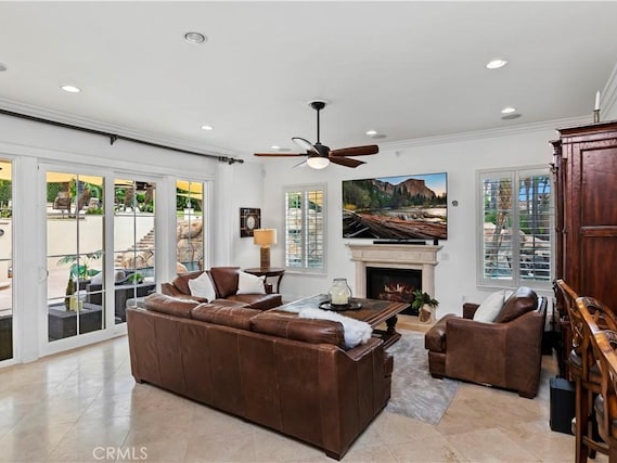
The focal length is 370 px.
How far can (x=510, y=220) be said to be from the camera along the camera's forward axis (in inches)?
205

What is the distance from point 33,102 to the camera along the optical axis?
4158 mm

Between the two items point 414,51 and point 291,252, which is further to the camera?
point 291,252

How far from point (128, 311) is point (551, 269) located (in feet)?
17.0

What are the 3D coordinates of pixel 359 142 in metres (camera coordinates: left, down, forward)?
(-0.83, -1.43, 5.96)

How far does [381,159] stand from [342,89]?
108 inches

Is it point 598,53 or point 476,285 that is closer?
point 598,53

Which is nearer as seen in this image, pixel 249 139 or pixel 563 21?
pixel 563 21

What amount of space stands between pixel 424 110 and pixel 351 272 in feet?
10.5

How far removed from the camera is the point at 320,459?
242 cm

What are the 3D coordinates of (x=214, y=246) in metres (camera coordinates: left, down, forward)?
(1.67, 0.27, 6.63)

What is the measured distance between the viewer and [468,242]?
552cm

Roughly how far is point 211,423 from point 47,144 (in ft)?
12.4

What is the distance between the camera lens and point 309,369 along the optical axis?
2372mm

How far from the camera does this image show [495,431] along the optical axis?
2720 mm

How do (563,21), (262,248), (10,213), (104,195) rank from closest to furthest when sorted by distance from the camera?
1. (563,21)
2. (10,213)
3. (104,195)
4. (262,248)

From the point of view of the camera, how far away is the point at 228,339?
2.74 meters

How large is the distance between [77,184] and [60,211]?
407 millimetres

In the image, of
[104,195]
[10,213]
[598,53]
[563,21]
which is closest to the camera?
[563,21]

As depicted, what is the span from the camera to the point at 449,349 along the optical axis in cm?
358

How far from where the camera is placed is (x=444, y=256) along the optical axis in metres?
5.72

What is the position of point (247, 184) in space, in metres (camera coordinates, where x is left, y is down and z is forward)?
(1.19, -0.92, 7.35)

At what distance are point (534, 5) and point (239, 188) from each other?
5613 mm
